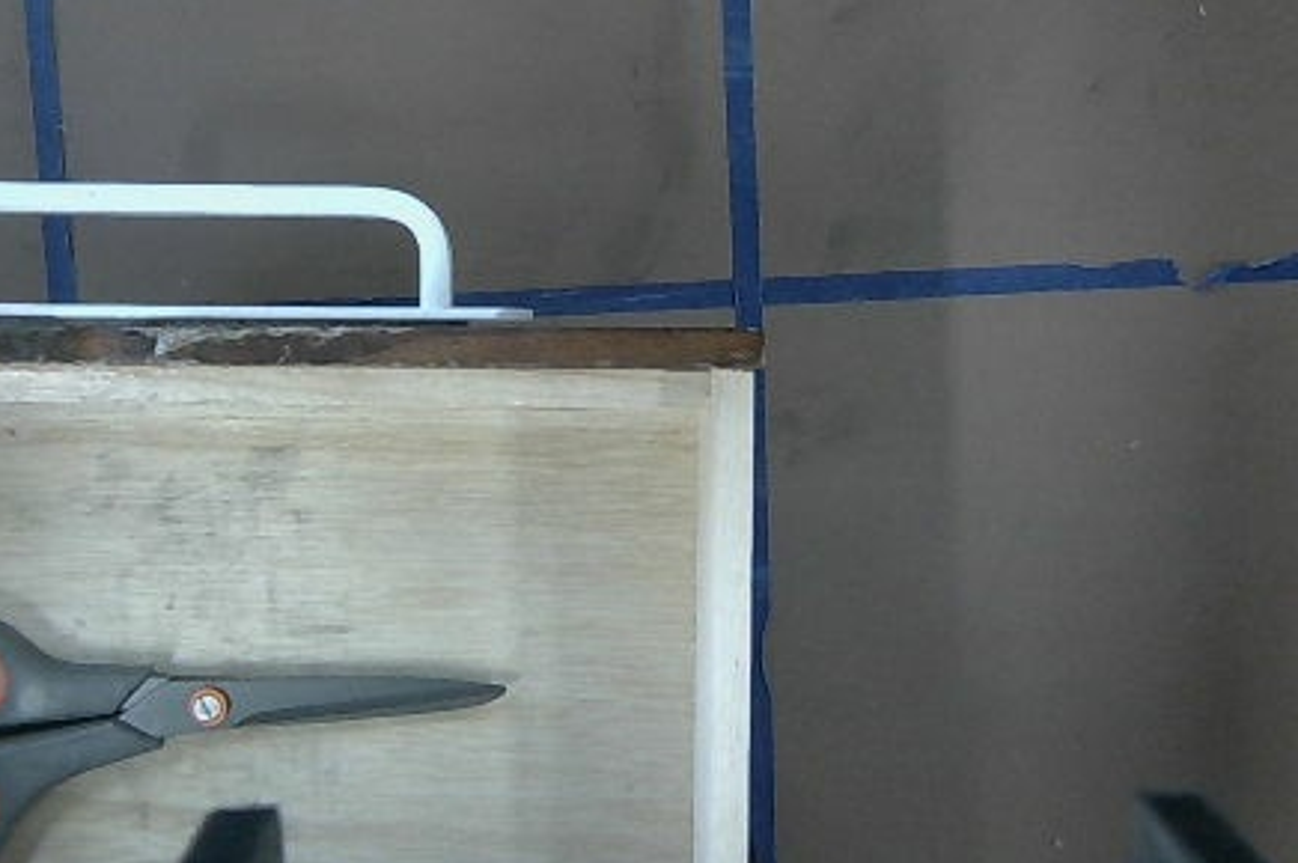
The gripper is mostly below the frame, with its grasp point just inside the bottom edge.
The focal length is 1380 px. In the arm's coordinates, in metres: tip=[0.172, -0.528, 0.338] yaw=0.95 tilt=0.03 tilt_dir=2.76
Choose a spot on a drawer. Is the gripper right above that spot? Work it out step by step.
Drawer: pixel (227, 346)
Where the gripper would land: (644, 481)
Gap right in the image: about -0.097 m
Gap up in the image: about 0.045 m
Image right, in the arm's axes = (cos(yaw), sin(yaw)) = (cos(0.95), sin(0.95)) = (0.582, 0.813)
Image up, in the arm's axes = (-sin(yaw), cos(yaw)) = (-0.813, 0.582)
Move = gap right * image right + gap up * image up = -0.097 * (0.582, 0.813) + 0.045 * (-0.813, 0.582) = (-0.093, -0.053) m
Target = tip + move = (0.172, -0.528) + (-0.093, -0.053) = (0.079, -0.581) m
Length of the move = sqrt((-0.093)^2 + (-0.053)^2) = 0.107 m
Lined up (within 0.02 m)? 0.107 >= 0.02, so no
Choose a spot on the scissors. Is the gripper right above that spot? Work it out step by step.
Scissors: pixel (78, 736)
Where the gripper would land: (644, 481)
Gap right in the image: about -0.156 m
Gap up in the image: about -0.066 m
Image right, in the arm's axes = (cos(yaw), sin(yaw)) = (cos(0.95), sin(0.95)) = (0.582, 0.813)
Image up, in the arm's axes = (-sin(yaw), cos(yaw)) = (-0.813, 0.582)
Move = gap right * image right + gap up * image up = -0.156 * (0.582, 0.813) + (-0.066) * (-0.813, 0.582) = (-0.037, -0.165) m
Target = tip + move = (0.172, -0.528) + (-0.037, -0.165) = (0.135, -0.693) m
Length of the move = sqrt((-0.037)^2 + (-0.165)^2) = 0.169 m
Lined up (within 0.02 m)? 0.169 >= 0.02, so no
